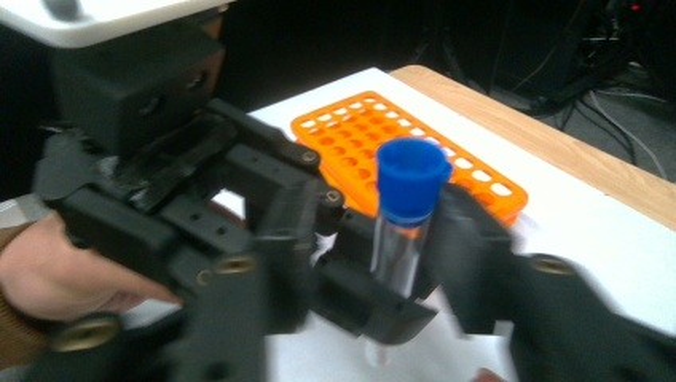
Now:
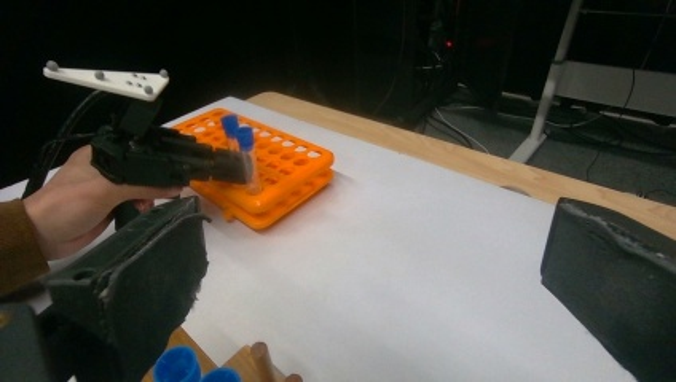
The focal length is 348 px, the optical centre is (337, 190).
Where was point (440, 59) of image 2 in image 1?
[617, 28]
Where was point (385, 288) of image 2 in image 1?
out of view
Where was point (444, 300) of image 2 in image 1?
out of view
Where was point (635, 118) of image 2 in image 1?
out of view
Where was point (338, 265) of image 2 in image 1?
hidden
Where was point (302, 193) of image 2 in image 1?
hidden
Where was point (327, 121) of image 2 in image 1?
[493, 119]
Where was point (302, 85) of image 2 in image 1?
[434, 44]
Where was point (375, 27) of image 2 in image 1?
out of view
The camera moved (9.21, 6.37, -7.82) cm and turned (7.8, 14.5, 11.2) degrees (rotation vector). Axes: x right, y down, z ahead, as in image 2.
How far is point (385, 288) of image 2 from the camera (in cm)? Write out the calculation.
Same point in image 1: out of view, so can't triangulate
Depth by eye ≈ 30.7 cm
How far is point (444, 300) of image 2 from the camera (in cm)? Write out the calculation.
Same point in image 1: out of view, so can't triangulate
Depth by eye ≈ 29.5 cm
